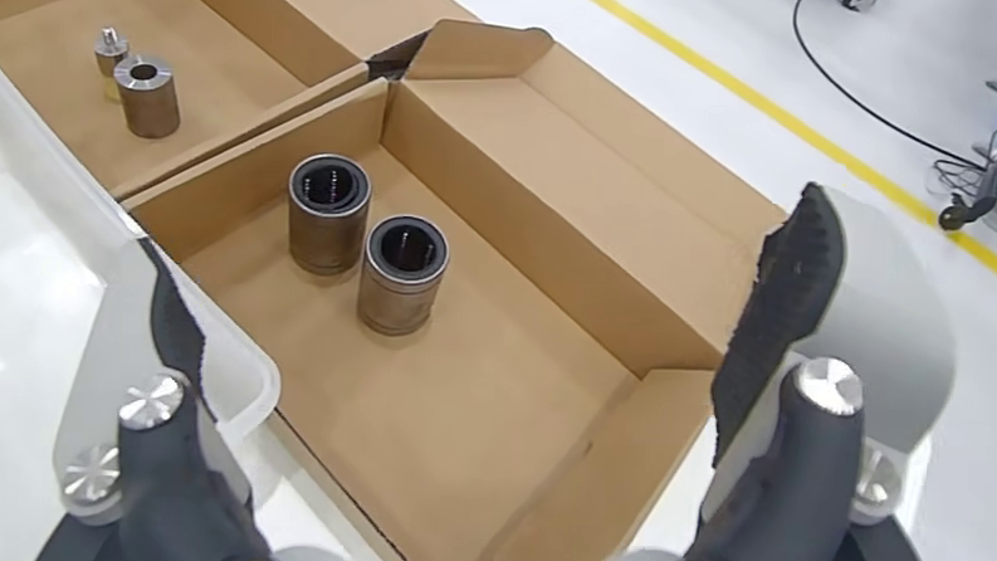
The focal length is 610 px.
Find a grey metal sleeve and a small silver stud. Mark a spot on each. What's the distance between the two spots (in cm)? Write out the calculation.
Grey metal sleeve: pixel (150, 99), depth ≈ 43.0 cm
Small silver stud: pixel (110, 49), depth ≈ 44.1 cm
Difference across the image ≈ 5.6 cm
Depth difference = 44.1 − 43.0 = 1.1 cm
Total distance = √(difference across the image² + depth difference²) = √(5.6² + 1.1²) = 5.7 cm
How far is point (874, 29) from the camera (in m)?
2.586
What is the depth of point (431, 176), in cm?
49.4
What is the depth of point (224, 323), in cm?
29.3
